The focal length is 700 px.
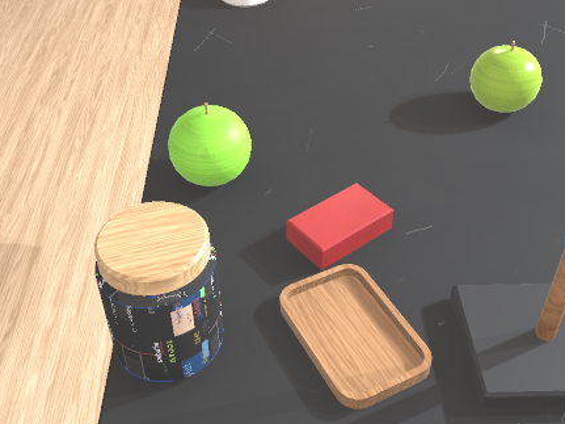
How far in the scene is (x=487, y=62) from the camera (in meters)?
0.64

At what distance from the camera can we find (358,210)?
53.5 centimetres

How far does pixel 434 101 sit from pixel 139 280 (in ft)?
1.33

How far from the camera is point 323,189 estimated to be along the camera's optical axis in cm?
58.7

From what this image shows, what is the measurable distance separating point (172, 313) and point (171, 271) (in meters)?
0.03

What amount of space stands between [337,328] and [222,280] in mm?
94

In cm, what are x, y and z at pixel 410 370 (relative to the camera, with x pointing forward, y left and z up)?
(44.2, -8.0, -9.9)

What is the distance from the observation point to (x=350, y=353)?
18.12 inches

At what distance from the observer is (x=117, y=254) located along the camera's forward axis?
397mm

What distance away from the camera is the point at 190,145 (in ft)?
1.80

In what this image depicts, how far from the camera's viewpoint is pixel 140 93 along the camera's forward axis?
2293 mm

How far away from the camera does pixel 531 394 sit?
42.5cm

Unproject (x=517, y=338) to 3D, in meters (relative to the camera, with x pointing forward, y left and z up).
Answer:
(0.454, -0.151, -0.081)

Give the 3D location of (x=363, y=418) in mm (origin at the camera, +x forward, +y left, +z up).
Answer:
(429, -49, -124)

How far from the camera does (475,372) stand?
1.450ft

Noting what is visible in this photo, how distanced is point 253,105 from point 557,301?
0.36 metres
